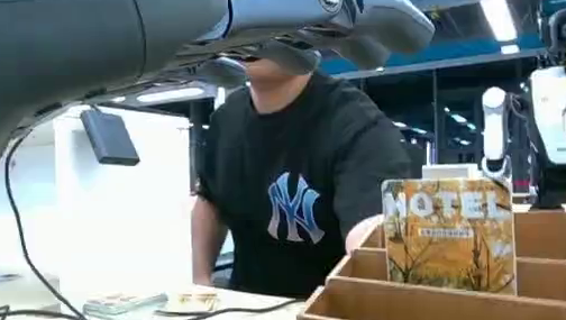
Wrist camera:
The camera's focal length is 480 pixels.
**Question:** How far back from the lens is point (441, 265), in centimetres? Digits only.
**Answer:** 14.4

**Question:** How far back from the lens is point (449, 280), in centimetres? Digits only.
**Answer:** 14.2

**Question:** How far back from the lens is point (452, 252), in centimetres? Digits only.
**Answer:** 14.3

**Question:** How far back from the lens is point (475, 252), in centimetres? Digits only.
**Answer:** 13.9

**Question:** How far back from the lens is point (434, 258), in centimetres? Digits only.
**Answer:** 14.5

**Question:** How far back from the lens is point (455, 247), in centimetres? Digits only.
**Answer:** 14.2

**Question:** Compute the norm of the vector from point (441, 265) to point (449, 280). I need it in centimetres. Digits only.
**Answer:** 0.5

